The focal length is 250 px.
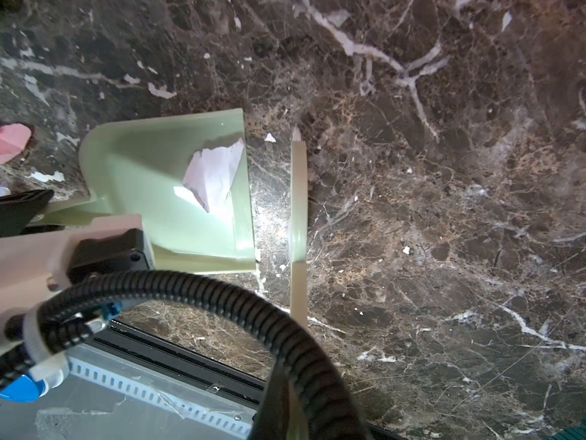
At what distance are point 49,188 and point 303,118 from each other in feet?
0.770

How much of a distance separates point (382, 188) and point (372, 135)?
40 millimetres

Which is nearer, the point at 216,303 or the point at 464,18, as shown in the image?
the point at 216,303

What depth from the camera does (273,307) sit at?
0.065 m

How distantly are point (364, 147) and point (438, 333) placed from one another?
201 millimetres

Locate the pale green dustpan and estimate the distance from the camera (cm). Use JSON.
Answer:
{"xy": [174, 213], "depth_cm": 22.6}

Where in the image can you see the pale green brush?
(298, 228)

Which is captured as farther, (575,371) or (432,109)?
(575,371)

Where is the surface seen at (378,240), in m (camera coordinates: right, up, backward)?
(0.076, -0.018, -0.219)

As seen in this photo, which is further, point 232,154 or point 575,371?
point 575,371

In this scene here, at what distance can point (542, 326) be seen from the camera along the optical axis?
241mm

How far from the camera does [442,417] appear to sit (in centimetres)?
30.8

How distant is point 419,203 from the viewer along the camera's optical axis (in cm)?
20.4

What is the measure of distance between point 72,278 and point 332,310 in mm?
211

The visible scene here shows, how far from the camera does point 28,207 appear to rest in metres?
0.164

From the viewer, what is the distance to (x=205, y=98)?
18.7 cm

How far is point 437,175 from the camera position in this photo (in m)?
0.194

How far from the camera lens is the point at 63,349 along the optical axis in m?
0.096

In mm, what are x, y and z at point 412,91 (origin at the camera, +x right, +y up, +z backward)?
(83, 83, -174)
